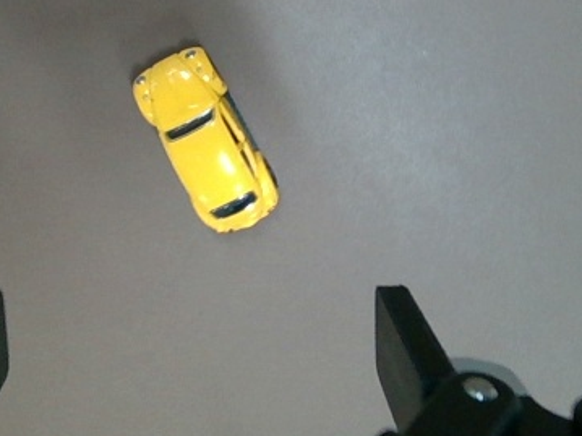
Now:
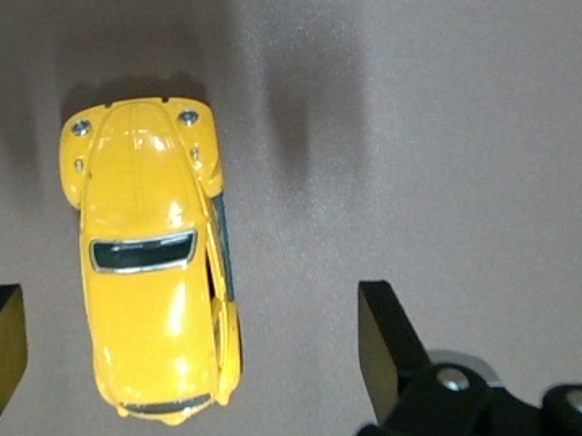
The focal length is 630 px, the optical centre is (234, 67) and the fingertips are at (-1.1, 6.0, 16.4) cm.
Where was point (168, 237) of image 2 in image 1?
[200, 114]
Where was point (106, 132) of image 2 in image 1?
[154, 77]
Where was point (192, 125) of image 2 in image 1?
[194, 57]
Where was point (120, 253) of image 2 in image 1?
[179, 130]
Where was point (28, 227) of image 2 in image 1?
[130, 139]
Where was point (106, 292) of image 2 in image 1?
[178, 150]
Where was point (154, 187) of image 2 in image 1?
[186, 94]
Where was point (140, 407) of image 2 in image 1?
[220, 211]
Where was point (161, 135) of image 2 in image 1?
[182, 69]
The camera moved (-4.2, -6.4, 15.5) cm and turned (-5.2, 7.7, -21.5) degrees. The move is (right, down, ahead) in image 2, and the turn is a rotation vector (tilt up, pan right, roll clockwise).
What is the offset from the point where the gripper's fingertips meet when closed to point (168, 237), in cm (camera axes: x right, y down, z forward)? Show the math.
Match in image 1: (200, 114)
Lens distortion: small
With the camera's turn undone = (200, 114) rotated by (5.2, -7.7, 21.5) degrees = (111, 26)
Shift in y = 26 − 237 = -211 px
Pixels from centre = 26 − 67 = -41 px
Depth = (focal length × move down − pixels from centre × move ahead) / shift = (630 × (-6.4) − (-41) × 15.5) / (-211) = (-4032 − (-635.5)) / (-211) = -3396.5 / (-211) = 16.1 cm
Right of the camera = (x − centre x) × depth / focal length = (168 − 234) × 16.1 / 630 = -1.7 cm
Down from the camera = (y − centre y) × depth / focal length = (237 − 67) × 16.1 / 630 = 4.3 cm
From the fingertips = (right, down, depth) − fingertips = (-1.7, 4.3, 16.1) − (-1.1, 6.0, 16.4) = (-0.6, -1.7, -0.3) cm
Is that point where the fingertips would close? maybe
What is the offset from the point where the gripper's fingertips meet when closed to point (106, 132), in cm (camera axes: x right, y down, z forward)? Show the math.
Match in image 1: (154, 77)
Lens distortion: small
With the camera's turn undone = (154, 77) rotated by (5.2, -7.7, 21.5) degrees = (80, -27)
Shift in y = -27 − 132 = -159 px
Pixels from centre = -27 − 67 = -94 px
Depth = (focal length × move down − pixels from centre × move ahead) / shift = (630 × (-6.4) − (-94) × 15.5) / (-159) = (-4032 − (-1457)) / (-159) = -2575 / (-159) = 16.2 cm
Right of the camera = (x − centre x) × depth / focal length = (106 − 234) × 16.2 / 630 = -3.3 cm
Down from the camera = (y − centre y) × depth / focal length = (132 − 67) × 16.2 / 630 = 1.7 cm
From the fingertips = (right, down, depth) − fingertips = (-3.3, 1.7, 16.2) − (-1.1, 6.0, 16.4) = (-2.2, -4.3, -0.2) cm
Is that point where the fingertips would close? no
